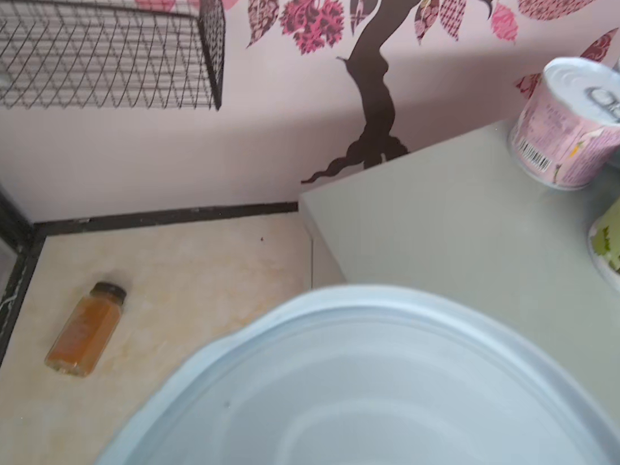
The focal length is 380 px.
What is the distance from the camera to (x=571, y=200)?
0.26 meters

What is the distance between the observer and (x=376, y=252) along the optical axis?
0.24m

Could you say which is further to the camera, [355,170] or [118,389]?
[355,170]

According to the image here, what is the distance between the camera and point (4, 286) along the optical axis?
67.4 centimetres

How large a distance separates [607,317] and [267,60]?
1.563 ft

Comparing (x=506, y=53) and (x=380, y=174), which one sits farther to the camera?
(x=506, y=53)

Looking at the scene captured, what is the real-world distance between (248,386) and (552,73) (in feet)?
0.90

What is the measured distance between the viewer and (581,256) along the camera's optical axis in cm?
23.8

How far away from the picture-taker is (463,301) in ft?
0.72

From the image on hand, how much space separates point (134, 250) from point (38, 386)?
0.20 m

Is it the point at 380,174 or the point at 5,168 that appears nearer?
the point at 380,174

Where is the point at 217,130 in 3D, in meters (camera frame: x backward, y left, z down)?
(-0.603, 0.138, -0.151)

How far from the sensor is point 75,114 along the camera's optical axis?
559 mm

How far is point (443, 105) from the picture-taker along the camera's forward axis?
61.5 cm

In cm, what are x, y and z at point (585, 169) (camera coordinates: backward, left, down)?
(-25.1, -20.4, -4.3)

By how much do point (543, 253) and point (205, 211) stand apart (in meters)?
0.58

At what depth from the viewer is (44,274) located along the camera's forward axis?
2.087 feet
